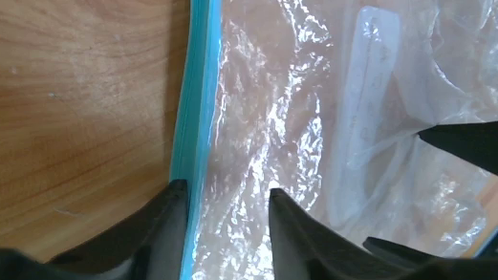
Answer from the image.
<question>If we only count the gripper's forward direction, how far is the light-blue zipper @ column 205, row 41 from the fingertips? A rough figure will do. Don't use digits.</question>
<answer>Thirty-six millimetres.</answer>
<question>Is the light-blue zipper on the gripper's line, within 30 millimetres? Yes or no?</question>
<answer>No.</answer>
